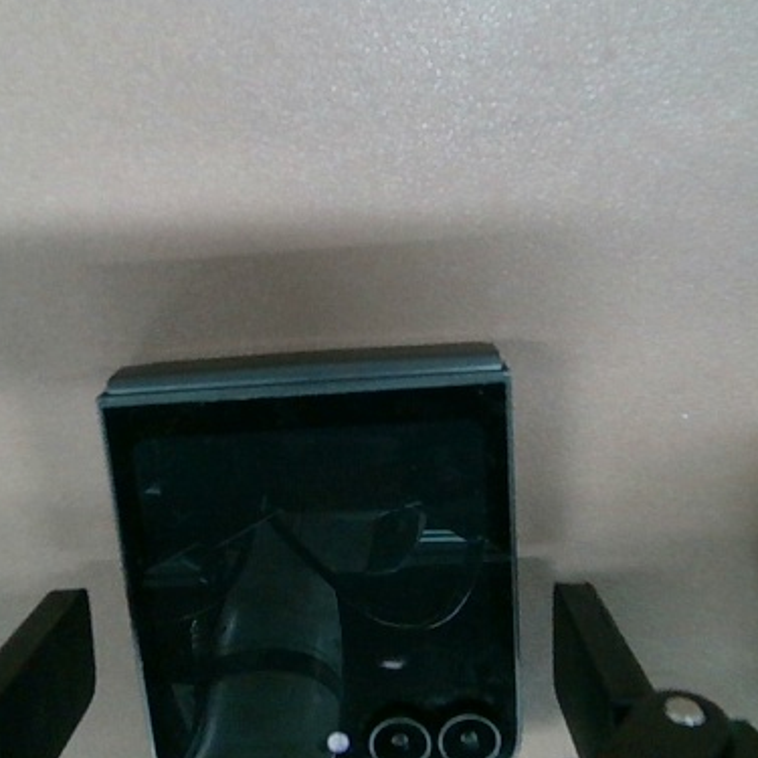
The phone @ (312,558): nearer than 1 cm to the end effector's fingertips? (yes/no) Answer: no
